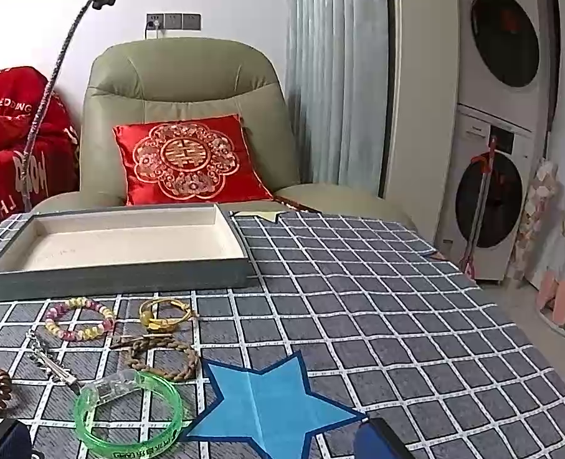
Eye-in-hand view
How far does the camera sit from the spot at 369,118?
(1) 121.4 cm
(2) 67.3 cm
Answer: 1
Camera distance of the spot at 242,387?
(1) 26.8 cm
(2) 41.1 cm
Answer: 1
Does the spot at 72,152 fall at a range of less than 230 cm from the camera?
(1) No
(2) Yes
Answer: 2
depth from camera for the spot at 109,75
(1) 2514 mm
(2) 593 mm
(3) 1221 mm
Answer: 3
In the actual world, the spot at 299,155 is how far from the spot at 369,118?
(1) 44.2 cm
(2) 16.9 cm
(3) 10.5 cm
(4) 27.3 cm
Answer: 1
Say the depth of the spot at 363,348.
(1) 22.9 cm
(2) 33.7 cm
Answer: 2
